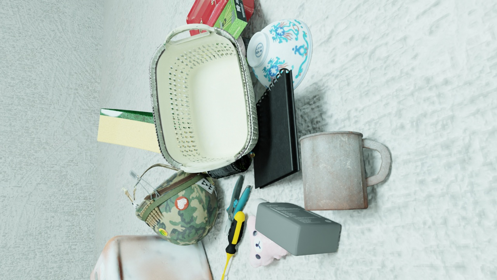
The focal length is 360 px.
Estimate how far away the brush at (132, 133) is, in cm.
85.8
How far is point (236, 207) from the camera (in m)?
0.788
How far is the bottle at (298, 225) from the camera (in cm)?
59.7
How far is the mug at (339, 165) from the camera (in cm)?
50.0
